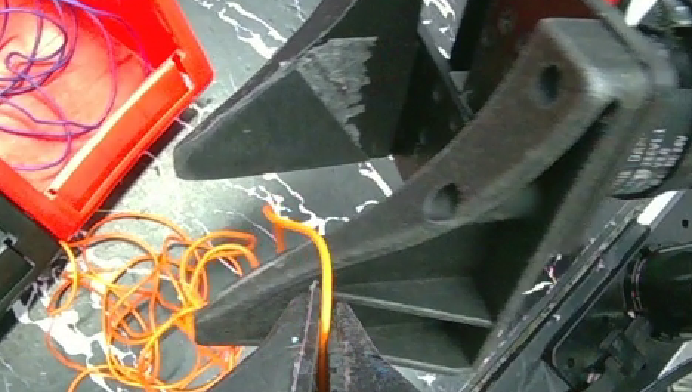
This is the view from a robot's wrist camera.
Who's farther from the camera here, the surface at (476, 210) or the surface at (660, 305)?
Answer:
The surface at (660, 305)
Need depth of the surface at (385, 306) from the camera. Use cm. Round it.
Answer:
Approx. 16 centimeters
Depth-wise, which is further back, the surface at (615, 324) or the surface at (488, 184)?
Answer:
The surface at (615, 324)
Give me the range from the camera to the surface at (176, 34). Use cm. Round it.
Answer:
Approx. 32 centimeters
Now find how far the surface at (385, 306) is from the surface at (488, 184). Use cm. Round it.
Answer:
Approx. 5 centimeters
